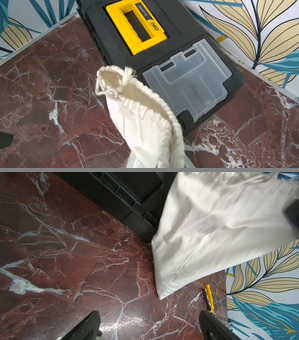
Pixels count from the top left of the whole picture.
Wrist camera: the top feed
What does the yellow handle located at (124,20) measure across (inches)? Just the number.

2.8

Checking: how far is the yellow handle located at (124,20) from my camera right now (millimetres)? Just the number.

252

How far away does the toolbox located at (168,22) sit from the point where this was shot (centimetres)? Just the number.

25.9

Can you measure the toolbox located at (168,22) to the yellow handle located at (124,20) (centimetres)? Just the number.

8.3

